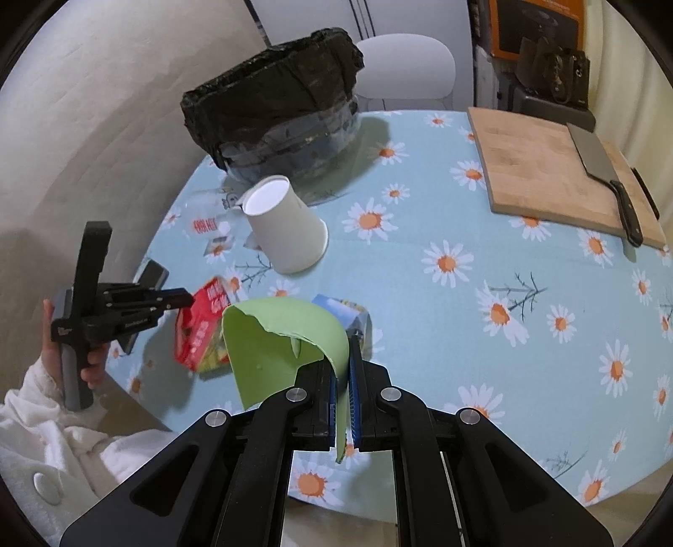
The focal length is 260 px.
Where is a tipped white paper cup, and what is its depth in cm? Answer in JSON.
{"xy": [285, 227], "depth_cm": 24.2}
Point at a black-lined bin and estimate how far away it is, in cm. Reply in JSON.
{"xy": [273, 104], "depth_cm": 22.4}
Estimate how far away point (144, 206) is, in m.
0.434
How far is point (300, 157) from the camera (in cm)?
30.1
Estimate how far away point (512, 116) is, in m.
0.306
